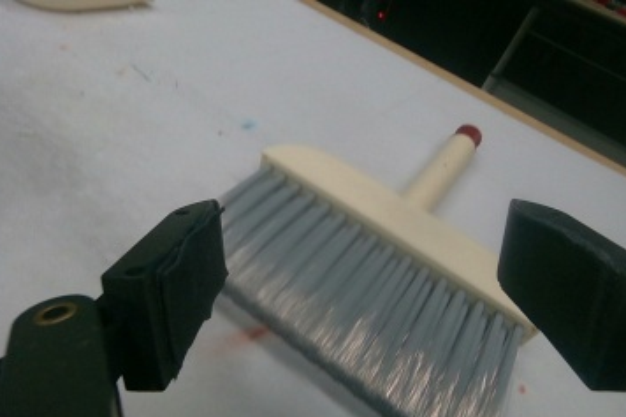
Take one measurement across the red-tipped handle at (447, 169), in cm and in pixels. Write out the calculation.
Actual size ≈ 2.2 cm
Edges: (432, 157), (458, 178)
Size in the image = √((458 - 432)² + (178 - 157)²) = 33 px
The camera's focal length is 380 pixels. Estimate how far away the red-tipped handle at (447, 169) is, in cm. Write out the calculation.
Distance = focal length × actual size / size in the image = 380 × 2.2 / 33 = 25.3 cm
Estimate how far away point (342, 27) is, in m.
0.466
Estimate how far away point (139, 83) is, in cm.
25.3
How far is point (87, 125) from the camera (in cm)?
20.9
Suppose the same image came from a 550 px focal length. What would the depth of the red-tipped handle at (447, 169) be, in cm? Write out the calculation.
Distance = focal length × actual size / size in the image = 550 × 2.2 / 33 = 36.7 cm
